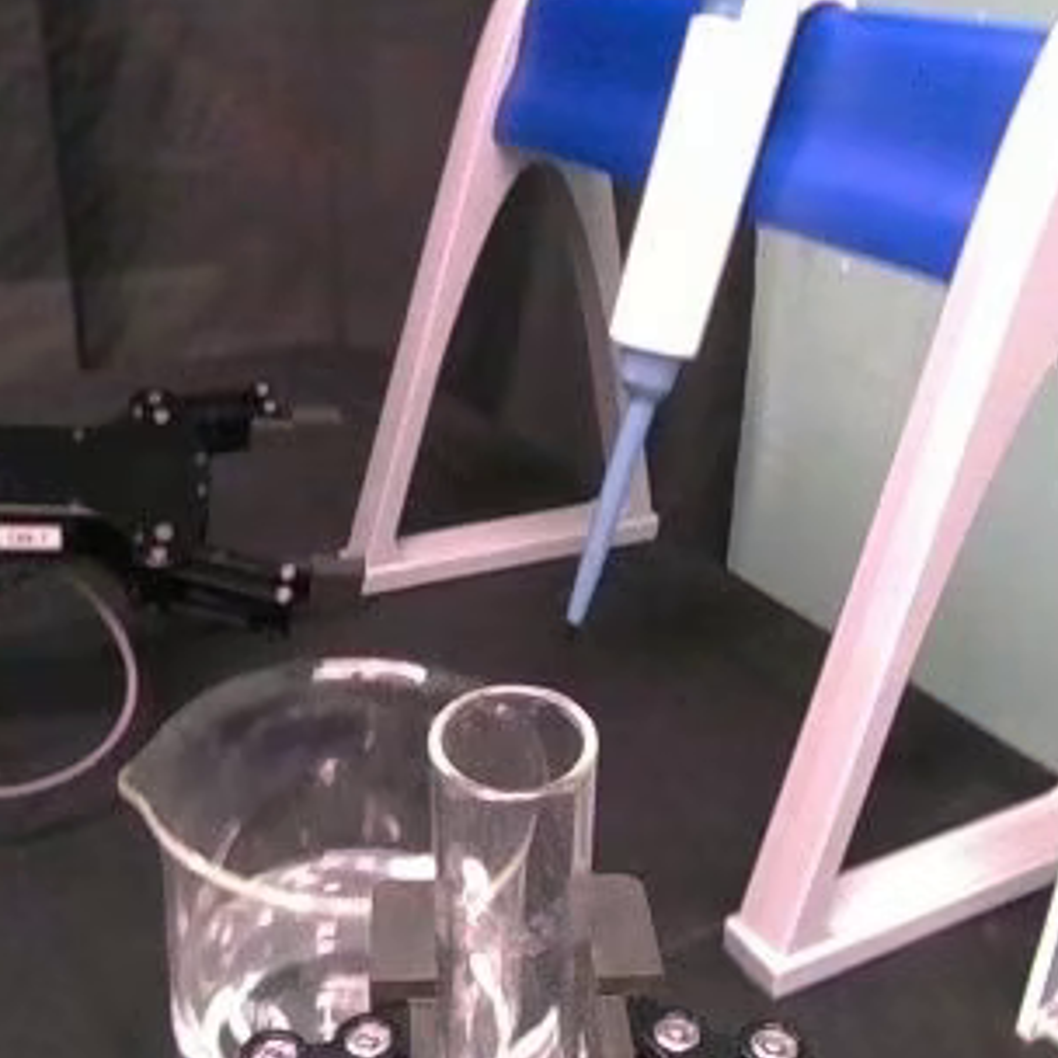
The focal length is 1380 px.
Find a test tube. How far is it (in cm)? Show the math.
Pixel: (513, 743)
Edges: (440, 943), (586, 943)
Apparent size = 586 - 440 = 146 px
Real size: about 1.5 cm
Distance = focal length * real size / apparent size = 1380 * 1.5 / 146 = 14.2 cm
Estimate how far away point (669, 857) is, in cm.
47.3
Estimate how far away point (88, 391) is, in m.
0.871
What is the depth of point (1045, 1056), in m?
0.386
